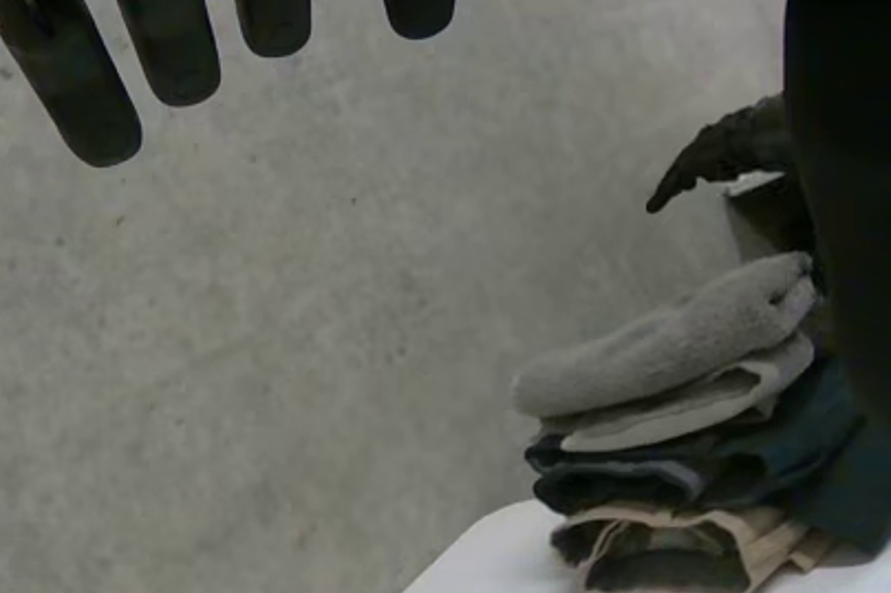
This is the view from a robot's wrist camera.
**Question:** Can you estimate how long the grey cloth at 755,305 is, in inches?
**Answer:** 8.7 inches

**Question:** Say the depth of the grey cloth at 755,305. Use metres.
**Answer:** 0.538 metres

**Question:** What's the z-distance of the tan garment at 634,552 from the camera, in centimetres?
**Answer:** 62.6 centimetres

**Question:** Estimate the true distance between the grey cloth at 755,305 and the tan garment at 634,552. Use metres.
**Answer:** 0.203 metres

